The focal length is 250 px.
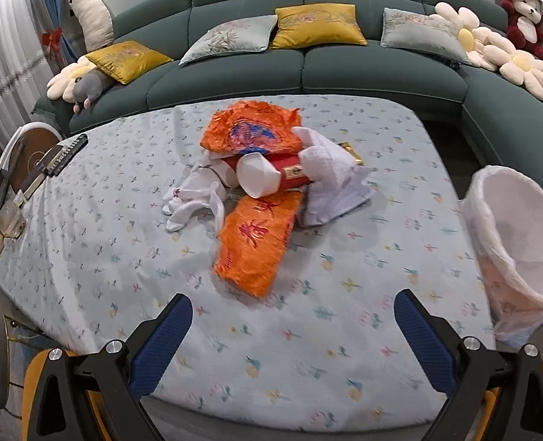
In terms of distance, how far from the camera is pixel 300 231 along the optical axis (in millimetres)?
289

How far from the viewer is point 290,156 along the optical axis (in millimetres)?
278

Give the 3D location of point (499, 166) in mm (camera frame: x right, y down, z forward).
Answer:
(369, -90, 268)

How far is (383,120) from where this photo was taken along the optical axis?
0.413 metres

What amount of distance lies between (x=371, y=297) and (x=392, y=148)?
256 mm

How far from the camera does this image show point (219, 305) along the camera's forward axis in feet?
0.811

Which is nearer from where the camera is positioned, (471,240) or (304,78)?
(471,240)

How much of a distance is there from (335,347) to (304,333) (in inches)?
1.30

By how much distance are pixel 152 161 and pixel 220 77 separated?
621mm

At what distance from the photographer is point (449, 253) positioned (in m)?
0.237

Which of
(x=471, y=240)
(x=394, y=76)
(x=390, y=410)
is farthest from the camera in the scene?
(x=394, y=76)

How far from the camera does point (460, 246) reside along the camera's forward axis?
0.238 meters

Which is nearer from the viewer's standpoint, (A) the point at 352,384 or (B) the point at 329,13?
(A) the point at 352,384

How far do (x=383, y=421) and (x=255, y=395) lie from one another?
122 millimetres

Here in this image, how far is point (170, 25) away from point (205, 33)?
0.941 feet

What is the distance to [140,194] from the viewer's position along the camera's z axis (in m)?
0.377

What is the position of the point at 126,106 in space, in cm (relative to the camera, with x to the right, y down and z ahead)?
(-71.6, -54.4, 95.5)

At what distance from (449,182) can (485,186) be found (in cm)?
6.6

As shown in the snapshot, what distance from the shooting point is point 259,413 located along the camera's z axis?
174 millimetres

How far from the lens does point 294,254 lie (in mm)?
272

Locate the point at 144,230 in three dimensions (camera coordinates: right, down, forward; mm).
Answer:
(-184, 15, 325)

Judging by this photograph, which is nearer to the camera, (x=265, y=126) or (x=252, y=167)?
(x=252, y=167)

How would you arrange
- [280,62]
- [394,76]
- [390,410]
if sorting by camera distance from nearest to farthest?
[390,410]
[394,76]
[280,62]
